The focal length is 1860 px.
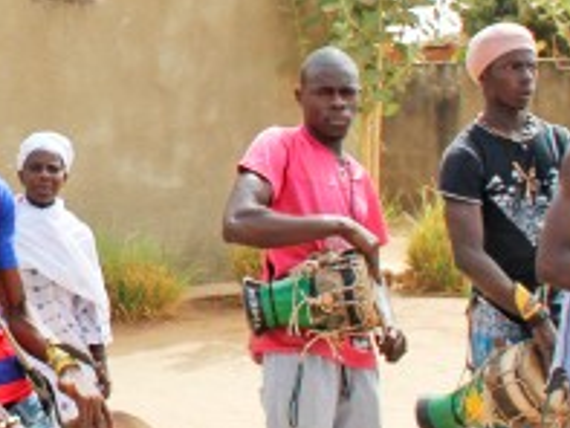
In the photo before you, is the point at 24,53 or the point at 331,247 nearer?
the point at 331,247

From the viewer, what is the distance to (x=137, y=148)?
1301 cm

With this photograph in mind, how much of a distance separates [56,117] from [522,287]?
295 inches

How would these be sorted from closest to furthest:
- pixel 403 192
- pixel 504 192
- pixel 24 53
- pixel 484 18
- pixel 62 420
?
pixel 62 420 → pixel 504 192 → pixel 24 53 → pixel 403 192 → pixel 484 18

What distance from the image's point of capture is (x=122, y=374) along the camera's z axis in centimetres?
1039

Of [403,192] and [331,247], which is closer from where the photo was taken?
[331,247]

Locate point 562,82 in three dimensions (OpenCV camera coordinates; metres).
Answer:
(2.70, -1.28, 18.67)

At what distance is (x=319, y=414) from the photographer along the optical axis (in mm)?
4753

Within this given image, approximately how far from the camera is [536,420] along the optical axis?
486 centimetres

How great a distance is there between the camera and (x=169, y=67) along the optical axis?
43.2 feet

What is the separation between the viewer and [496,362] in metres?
5.01

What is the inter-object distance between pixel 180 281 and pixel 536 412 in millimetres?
7757

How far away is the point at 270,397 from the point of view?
4.82 m

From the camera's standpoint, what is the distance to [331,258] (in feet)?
15.7

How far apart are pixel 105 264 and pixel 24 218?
18.9 ft

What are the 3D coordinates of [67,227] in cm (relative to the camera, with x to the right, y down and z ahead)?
(-75, 4, 641)

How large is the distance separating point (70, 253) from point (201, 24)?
23.6 feet

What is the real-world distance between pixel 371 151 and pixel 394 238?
3787 millimetres

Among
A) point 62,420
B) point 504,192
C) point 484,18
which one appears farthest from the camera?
point 484,18

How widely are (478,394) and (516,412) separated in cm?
14

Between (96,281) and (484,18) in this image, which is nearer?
(96,281)

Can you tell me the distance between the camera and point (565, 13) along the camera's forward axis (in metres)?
18.1

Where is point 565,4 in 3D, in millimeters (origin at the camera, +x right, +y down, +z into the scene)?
(2387, -1790, 16360)
